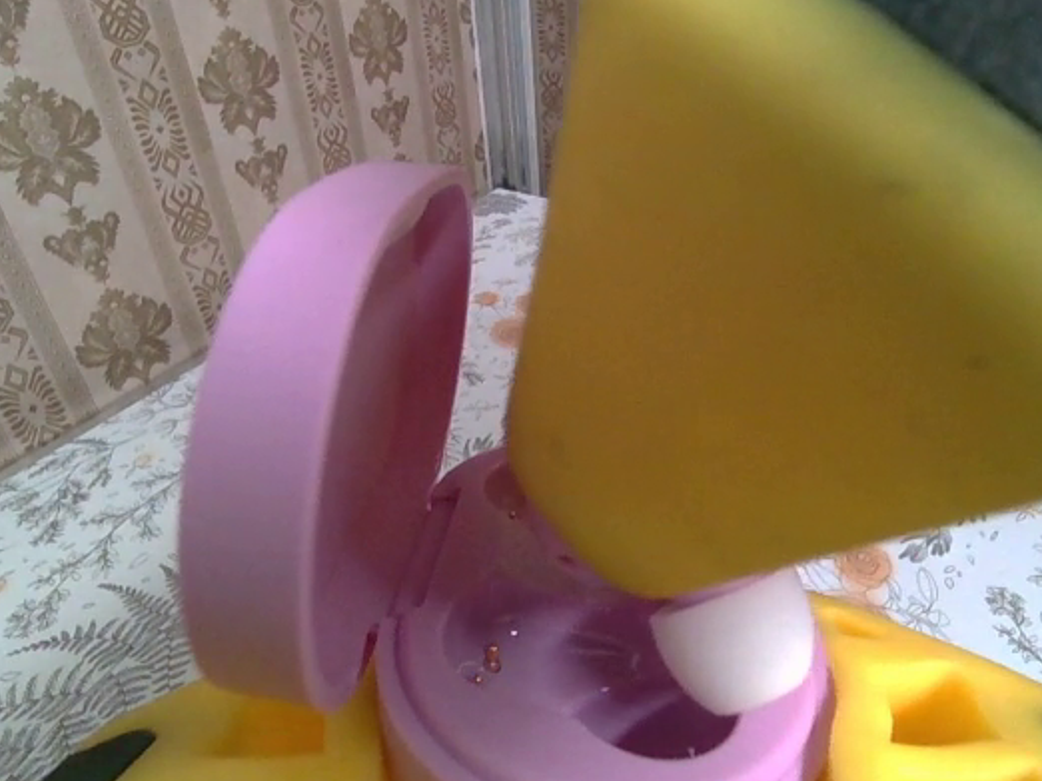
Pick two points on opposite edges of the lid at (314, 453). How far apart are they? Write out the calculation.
Real size ≈ 4.1 cm
Edges: (266, 696), (372, 164)
Apparent size = sqrt((372 - 266)^2 + (696 - 164)^2) = 542 px
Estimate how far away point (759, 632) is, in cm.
6.5
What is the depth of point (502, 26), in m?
0.75
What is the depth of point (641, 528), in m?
0.05
